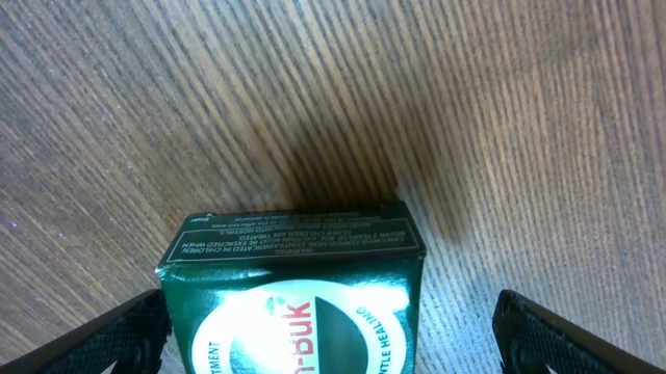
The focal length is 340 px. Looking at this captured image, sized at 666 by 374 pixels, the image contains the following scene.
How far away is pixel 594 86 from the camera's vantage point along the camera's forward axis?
0.094 meters

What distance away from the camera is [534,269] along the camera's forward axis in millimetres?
116

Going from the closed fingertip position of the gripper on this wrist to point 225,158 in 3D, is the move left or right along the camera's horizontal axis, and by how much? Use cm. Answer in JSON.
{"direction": "left", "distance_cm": 2.9}

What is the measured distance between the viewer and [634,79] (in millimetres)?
93

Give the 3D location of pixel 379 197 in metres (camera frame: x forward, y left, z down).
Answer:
(0.102, -0.014, 0.003)

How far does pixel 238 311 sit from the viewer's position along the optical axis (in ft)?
0.261

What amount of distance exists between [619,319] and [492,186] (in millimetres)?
82

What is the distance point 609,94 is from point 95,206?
15.0cm

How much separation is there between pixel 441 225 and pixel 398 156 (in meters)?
0.028

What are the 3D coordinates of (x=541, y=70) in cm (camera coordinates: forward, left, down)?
(9.1, -5.7, -3.2)

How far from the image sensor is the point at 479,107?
9.4 cm

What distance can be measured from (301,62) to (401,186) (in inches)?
1.76

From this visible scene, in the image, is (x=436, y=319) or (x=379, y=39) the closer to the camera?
(x=379, y=39)

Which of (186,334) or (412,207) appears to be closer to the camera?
(186,334)

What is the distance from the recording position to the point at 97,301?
10.8cm

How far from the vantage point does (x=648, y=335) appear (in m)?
0.131

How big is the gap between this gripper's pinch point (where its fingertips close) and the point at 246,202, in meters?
0.039

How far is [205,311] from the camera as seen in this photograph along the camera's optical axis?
0.079m

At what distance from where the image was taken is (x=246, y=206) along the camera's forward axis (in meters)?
0.100

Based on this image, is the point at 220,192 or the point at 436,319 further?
the point at 436,319

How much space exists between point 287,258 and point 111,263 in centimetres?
6.4

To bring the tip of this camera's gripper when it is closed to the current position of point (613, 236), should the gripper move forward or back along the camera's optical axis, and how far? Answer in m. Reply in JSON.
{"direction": "forward", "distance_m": 0.017}

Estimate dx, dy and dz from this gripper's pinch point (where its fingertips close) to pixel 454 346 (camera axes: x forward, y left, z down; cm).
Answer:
(3.1, -4.6, 2.6)

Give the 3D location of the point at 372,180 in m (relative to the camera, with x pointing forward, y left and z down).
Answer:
(0.099, -0.011, -0.002)

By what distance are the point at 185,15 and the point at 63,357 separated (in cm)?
7.6
